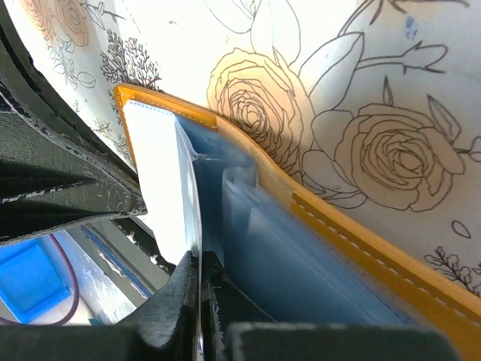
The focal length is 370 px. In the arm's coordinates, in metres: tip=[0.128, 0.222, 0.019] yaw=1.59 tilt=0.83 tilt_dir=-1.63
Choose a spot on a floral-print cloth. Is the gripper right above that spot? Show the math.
Floral-print cloth: at (396, 95)
Where the gripper would land: (229, 236)
Offset right in the image ≈ 0.043 m
Offset up in the image ≈ 0.082 m
Image right, in the arm's axes = (cos(yaw), sin(yaw)) = (cos(1.59), sin(1.59)) = (-0.019, 1.000)
Image up, in the arm's axes = (-sin(yaw), cos(yaw)) = (-1.000, -0.019)
Move = offset right * image right + offset up * image up = 0.043 * (-0.019, 1.000) + 0.082 * (-1.000, -0.019) = (-0.083, 0.041) m
New position = tip + move = (0.128, 0.222) + (-0.083, 0.041) = (0.045, 0.263) m
Distance to move = sqrt((-0.083)^2 + 0.041^2) = 0.093 m
Lined up (within 0.02 m)? 0.093 >= 0.02, so no
